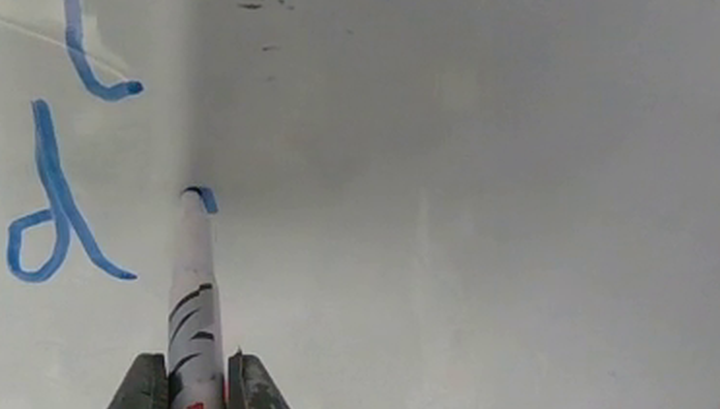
The camera sees the white marker @ 194,295 at a depth of 14.6 cm.
The camera sees pixel 591,84 at a depth of 18.8 cm.
The camera sees pixel 22,249 at a depth of 18.5 cm.
The camera sees pixel 105,200 at a depth of 18.2 cm.
The camera sees pixel 635,10 at a depth of 18.0 cm.
The camera sees pixel 333,272 at a depth of 20.5 cm.
The picture puts pixel 134,134 at a depth of 17.4 cm.
